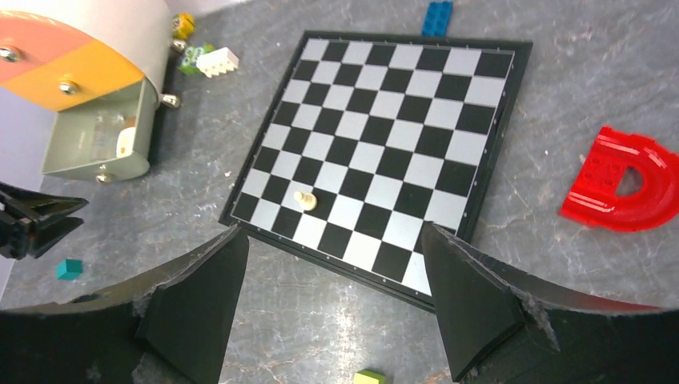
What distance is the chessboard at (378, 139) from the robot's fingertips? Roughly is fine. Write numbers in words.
Two hundred eighty-five millimetres.

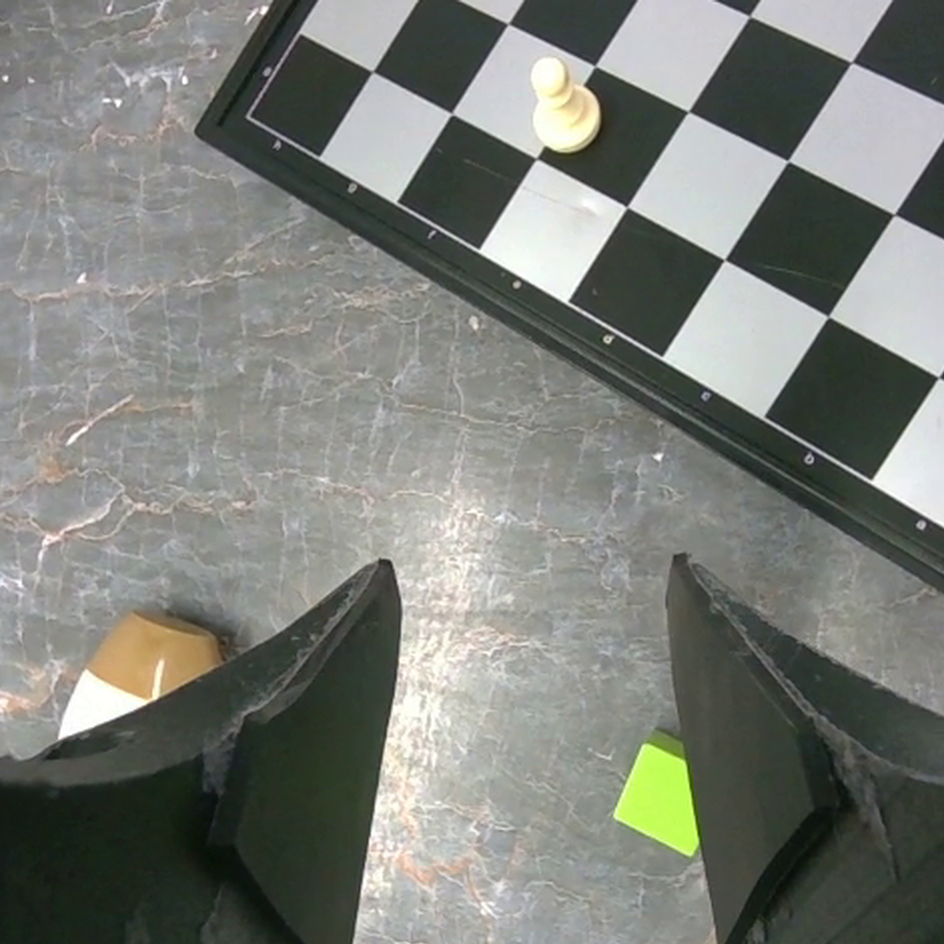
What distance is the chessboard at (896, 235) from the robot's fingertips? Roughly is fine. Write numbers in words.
One hundred seventy-two millimetres.

